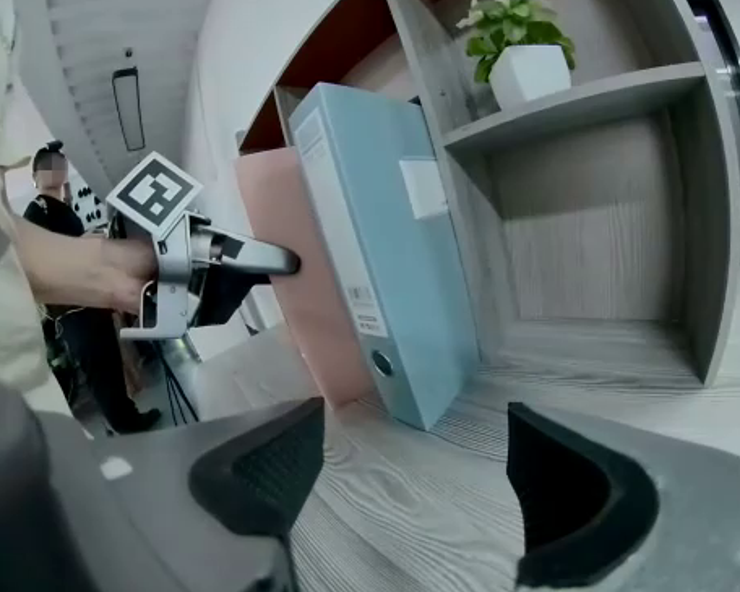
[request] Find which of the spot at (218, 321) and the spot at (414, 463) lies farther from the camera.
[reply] spot at (218, 321)
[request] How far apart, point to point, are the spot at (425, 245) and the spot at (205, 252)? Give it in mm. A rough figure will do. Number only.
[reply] 204
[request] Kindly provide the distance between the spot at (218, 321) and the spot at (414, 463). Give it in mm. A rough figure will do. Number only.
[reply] 257
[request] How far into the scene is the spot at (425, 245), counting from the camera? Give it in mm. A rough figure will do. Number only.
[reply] 220
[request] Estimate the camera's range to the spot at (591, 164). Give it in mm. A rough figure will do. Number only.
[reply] 204
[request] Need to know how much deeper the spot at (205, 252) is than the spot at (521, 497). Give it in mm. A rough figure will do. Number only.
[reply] 144
